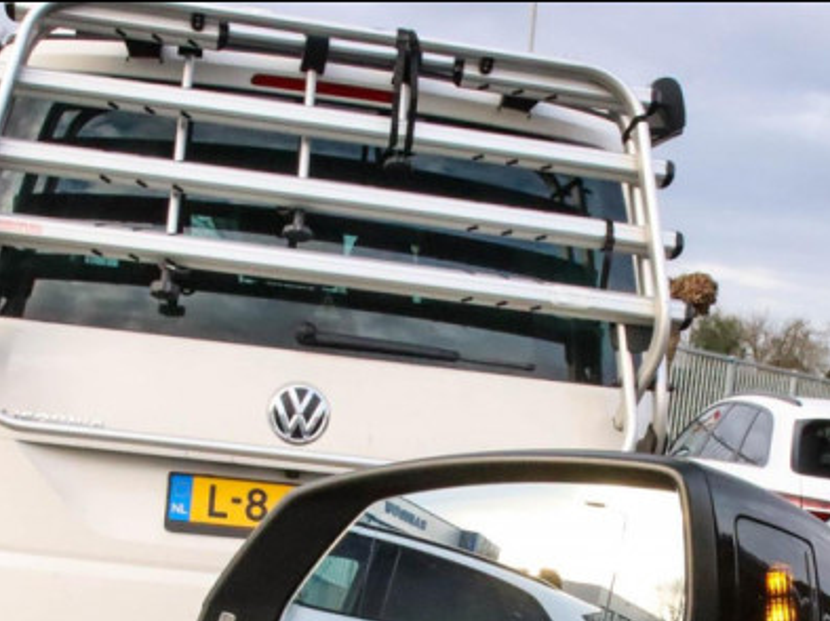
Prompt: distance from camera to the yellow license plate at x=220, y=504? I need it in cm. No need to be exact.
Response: It's 479 centimetres away.

